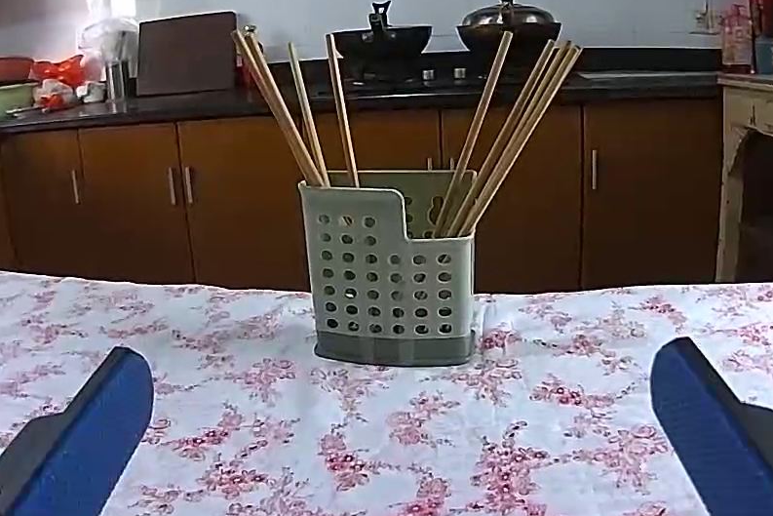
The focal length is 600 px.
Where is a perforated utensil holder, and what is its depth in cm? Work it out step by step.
Position in the image: (391, 288)
Opposite edges: (310, 273), (473, 265)
Apparent size = √((473 − 310)² + (273 − 265)²) = 163 px
Actual size ≈ 12.4 cm
Distance from the camera = focal length × actual size / apparent size = 600 × 12.4 / 163 = 45.6 cm
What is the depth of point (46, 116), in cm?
182.1
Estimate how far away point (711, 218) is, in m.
1.526
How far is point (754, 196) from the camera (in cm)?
142.0
